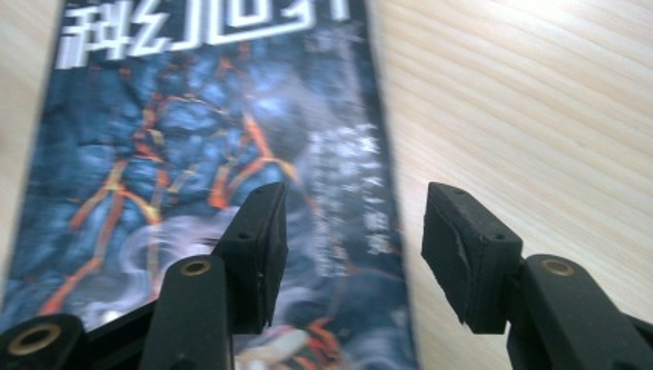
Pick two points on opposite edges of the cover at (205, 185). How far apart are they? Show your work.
Physical span ~ 18.9 cm
Opposite edges: (26, 185), (393, 185)
Span in the image = 393 - 26 = 367 px
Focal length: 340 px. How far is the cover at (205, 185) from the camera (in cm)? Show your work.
Depth = focal length * physical span / span in the image = 340 * 18.9 / 367 = 17.5 cm
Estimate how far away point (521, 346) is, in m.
0.065
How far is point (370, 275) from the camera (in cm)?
14.2
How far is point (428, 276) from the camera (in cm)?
14.2
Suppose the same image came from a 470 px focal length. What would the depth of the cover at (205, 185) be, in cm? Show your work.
Depth = focal length * physical span / span in the image = 470 * 18.9 / 367 = 24.2 cm
